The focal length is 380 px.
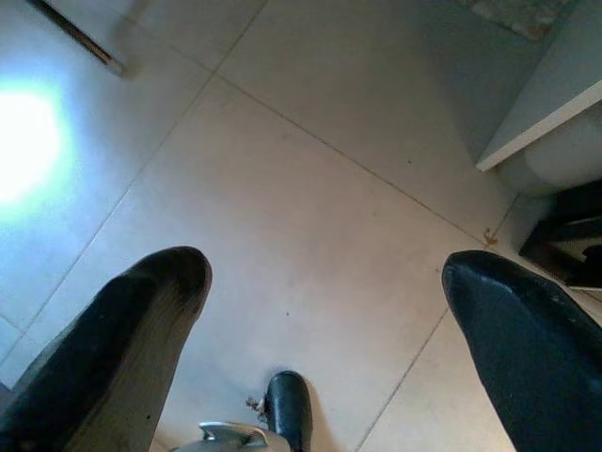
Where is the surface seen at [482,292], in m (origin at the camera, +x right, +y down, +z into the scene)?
(0.041, 0.015, 0.083)

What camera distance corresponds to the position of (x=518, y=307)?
2.75 inches

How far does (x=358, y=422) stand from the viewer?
651mm

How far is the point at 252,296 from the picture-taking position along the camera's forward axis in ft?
2.220

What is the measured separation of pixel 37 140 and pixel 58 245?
209 millimetres

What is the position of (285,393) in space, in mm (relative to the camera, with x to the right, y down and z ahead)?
(-17, 282, 628)

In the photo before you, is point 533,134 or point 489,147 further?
point 489,147

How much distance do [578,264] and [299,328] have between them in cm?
45.1

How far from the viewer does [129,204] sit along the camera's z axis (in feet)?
2.321

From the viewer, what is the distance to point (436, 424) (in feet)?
2.123

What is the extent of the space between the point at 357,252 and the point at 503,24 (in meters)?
0.532

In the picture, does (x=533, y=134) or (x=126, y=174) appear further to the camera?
(x=126, y=174)

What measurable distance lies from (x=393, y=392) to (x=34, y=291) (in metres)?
0.675

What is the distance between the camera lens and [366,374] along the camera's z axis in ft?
2.159

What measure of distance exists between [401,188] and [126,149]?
1.709 feet

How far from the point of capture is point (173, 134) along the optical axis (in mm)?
719

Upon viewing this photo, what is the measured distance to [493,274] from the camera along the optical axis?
7.9 centimetres

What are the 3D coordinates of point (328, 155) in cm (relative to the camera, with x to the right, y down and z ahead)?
(6.1, -12.5, 70.1)

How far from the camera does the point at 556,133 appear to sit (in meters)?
0.498

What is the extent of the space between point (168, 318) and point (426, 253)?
655 mm

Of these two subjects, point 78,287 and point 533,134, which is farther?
point 78,287
